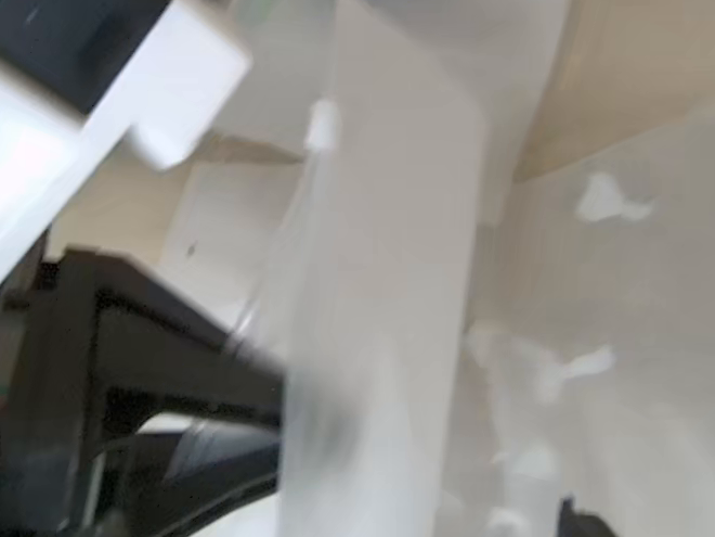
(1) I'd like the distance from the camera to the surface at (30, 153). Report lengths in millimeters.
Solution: approximately 141 millimeters
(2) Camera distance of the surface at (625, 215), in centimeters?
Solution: approximately 28.9 centimeters
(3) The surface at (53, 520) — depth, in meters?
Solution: approximately 0.144 meters
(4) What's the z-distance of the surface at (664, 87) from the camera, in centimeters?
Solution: approximately 29.7 centimeters
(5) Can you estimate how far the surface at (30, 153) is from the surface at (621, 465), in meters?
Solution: approximately 0.216 meters
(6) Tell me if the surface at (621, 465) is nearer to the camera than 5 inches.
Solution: no
